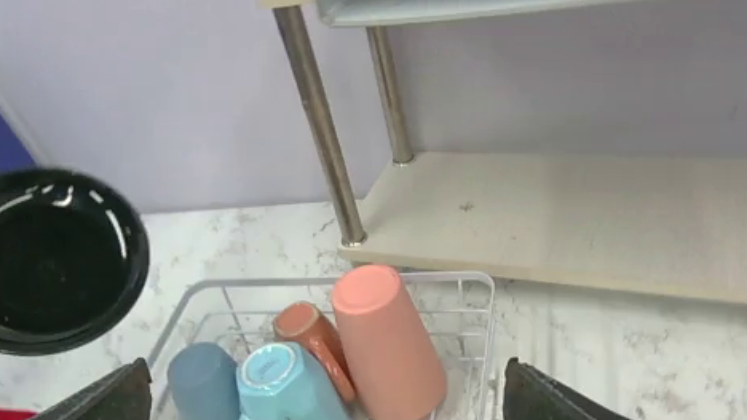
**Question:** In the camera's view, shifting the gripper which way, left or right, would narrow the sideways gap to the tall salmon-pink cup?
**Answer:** right

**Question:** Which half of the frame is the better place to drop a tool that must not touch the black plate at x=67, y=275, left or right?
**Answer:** right

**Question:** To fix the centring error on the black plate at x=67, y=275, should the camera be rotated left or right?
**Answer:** left

